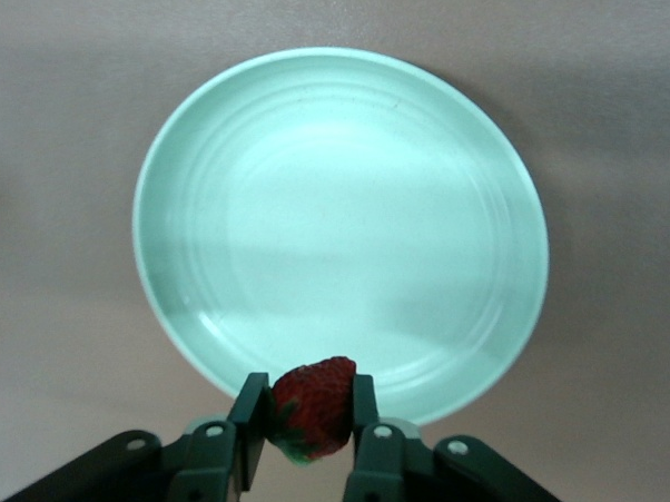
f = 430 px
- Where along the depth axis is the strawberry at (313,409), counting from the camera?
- around 13.8 cm
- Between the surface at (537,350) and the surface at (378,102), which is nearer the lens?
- the surface at (378,102)
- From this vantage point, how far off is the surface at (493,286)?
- around 20.7 cm
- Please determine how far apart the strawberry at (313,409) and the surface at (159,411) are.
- around 21.8 cm
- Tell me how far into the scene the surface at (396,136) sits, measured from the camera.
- around 19.6 cm
